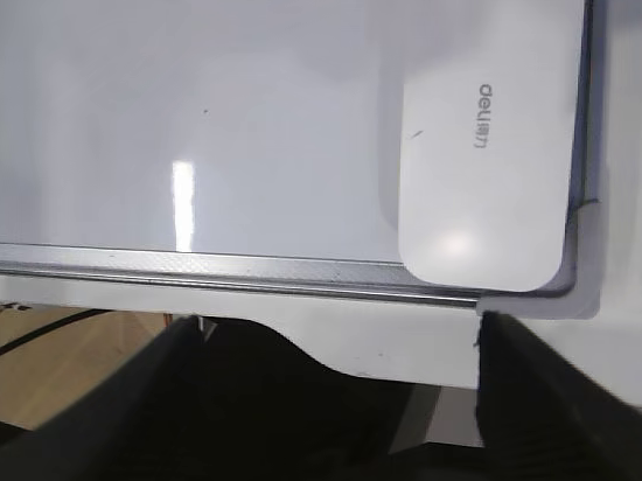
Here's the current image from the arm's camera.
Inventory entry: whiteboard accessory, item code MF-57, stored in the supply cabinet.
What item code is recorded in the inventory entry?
MF-57

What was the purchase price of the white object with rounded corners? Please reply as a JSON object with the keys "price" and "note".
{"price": null, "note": "The purchase price cannot be determined from the photo."}

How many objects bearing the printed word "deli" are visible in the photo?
One object bearing that word is visible.

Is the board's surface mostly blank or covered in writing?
Mostly blank.

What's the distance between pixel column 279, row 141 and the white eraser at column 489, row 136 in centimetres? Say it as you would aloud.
ten centimetres

